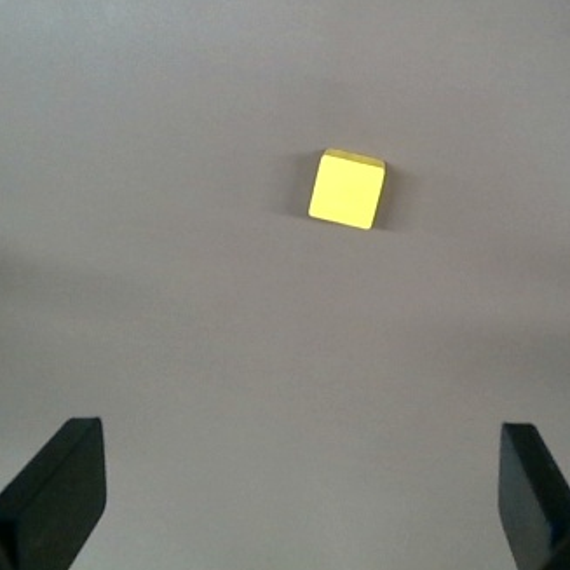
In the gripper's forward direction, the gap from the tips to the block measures 14.1 inches.
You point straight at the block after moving 0.5 inches right and 0.9 inches up.
